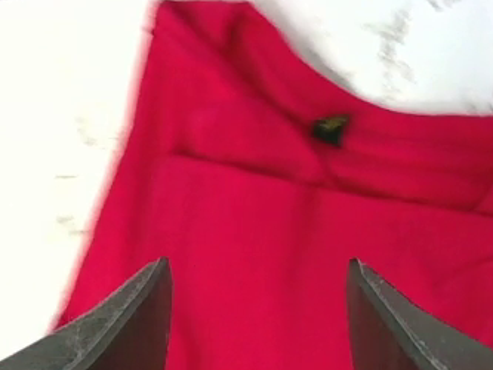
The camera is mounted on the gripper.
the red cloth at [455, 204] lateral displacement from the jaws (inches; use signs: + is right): +3.3
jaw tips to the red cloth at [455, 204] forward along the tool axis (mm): 75
